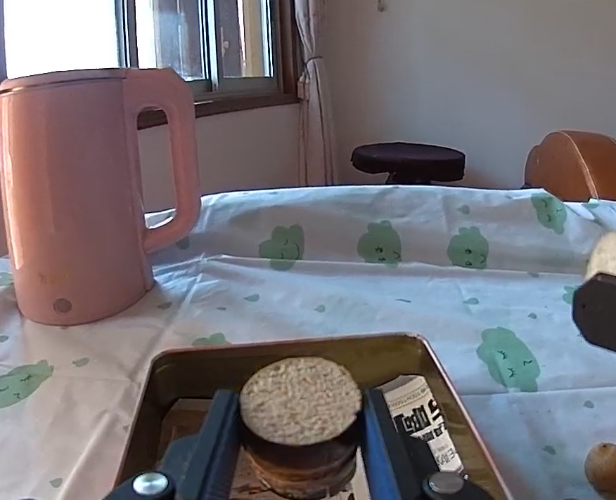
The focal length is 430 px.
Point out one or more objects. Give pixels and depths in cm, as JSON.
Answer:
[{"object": "pink kettle", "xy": [86, 207], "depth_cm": 32.1}, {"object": "open pink tin box", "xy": [424, 369], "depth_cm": 22.3}, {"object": "stool", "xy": [410, 161], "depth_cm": 199.5}]

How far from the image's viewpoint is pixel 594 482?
158mm

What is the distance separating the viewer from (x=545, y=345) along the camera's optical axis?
0.927ft

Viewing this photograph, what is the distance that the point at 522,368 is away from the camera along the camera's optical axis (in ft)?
0.86

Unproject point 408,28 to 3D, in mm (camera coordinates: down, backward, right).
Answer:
(-1324, -2260, 590)

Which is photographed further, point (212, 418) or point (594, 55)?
point (594, 55)

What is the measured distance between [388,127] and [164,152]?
150.5 centimetres

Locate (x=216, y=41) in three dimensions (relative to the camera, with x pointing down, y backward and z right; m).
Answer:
(-0.935, -1.725, -0.397)

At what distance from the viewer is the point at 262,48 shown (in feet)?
7.11

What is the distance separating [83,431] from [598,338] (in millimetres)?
256

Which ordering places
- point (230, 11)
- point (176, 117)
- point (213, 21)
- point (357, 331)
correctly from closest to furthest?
1. point (357, 331)
2. point (176, 117)
3. point (213, 21)
4. point (230, 11)

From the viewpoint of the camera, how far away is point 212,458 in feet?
0.28

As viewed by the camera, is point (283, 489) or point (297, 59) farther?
point (297, 59)

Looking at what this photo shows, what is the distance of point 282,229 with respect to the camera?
0.44 meters

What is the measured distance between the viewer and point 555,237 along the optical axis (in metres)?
0.42

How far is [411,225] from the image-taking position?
0.43 m

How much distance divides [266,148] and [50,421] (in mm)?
1978

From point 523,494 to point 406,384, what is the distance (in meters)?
0.09
